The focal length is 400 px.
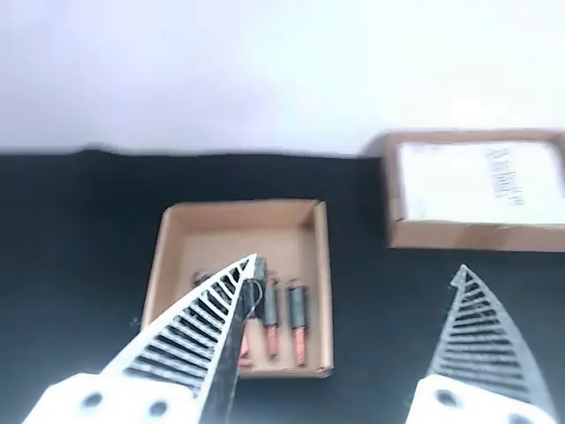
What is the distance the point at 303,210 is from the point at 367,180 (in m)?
0.095

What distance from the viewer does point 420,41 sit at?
335 millimetres

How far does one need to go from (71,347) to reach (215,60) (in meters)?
0.292

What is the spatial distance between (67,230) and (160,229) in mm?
104

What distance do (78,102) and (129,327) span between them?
0.235m

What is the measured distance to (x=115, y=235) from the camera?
426mm

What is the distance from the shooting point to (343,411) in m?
0.328

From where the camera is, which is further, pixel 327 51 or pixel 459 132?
pixel 459 132

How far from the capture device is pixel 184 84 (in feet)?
1.281

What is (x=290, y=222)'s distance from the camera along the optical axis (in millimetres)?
403

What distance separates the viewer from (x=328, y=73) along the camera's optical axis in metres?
0.368

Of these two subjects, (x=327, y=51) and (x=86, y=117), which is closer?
(x=327, y=51)

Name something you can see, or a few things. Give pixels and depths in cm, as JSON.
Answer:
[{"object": "cardboard box", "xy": [243, 209], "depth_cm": 38.9}, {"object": "white sheet", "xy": [481, 181], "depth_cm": 37.8}]

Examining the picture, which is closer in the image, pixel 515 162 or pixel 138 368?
pixel 138 368

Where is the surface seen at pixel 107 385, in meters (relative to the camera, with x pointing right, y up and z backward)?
(-0.033, -0.034, -0.077)

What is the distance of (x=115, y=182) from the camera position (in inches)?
18.33

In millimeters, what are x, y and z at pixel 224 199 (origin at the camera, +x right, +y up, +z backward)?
(-59, 8, -436)

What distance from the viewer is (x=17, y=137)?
18.49 inches
